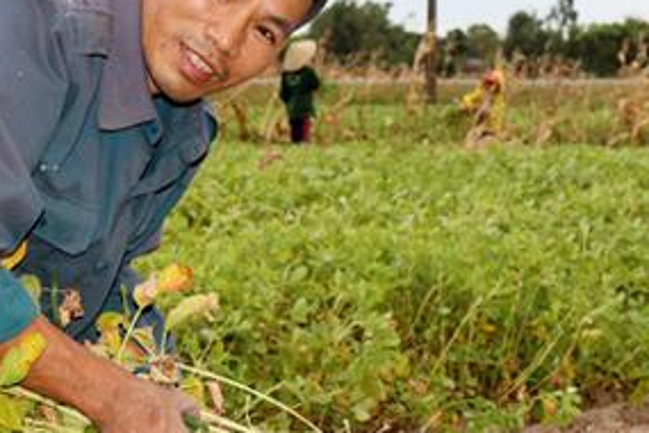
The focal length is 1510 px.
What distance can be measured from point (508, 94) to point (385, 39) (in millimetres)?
16195

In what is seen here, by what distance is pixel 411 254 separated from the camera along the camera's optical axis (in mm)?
5782

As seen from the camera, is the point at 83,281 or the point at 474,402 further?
the point at 474,402

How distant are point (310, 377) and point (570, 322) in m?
1.28

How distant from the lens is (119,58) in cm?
223

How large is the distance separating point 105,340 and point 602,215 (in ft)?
18.1

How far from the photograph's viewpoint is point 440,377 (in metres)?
5.34

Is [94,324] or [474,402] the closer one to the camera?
[94,324]

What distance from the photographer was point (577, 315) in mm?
5825

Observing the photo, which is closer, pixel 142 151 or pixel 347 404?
pixel 142 151

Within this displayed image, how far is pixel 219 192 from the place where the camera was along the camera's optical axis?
28.4 feet

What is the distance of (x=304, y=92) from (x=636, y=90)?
4564 millimetres

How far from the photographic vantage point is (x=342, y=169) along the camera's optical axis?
10.5 m

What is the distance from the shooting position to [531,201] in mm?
8168

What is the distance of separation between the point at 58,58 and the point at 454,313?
377 cm

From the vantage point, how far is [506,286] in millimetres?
5736

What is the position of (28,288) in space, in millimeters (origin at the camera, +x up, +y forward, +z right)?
(-99, 2061, -409)

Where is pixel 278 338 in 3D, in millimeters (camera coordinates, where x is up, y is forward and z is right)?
(-410, 5086, -154)

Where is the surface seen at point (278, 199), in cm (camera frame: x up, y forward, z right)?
(10, 849, -26)

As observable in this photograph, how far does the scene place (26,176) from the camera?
1954mm

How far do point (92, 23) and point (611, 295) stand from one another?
13.6 feet

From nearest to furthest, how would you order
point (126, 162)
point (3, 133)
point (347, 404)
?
point (3, 133) < point (126, 162) < point (347, 404)

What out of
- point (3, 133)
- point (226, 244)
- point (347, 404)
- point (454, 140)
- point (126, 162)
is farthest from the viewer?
point (454, 140)
